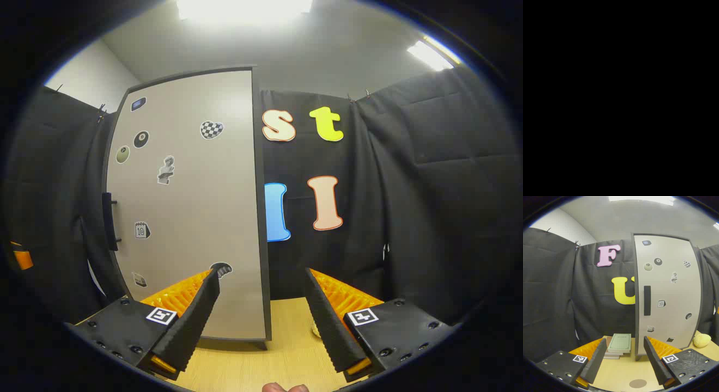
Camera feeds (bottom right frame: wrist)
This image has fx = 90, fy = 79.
the tall grey cabinet at <669, 294> camera depth: 361 mm
the black vertical handle at <647, 300> distance from viewpoint: 353 mm
depth to the spot at pixel <648, 298>: 352 mm
range the black vertical handle at <647, 300> to the tall grey cabinet at <669, 294>: 119 mm
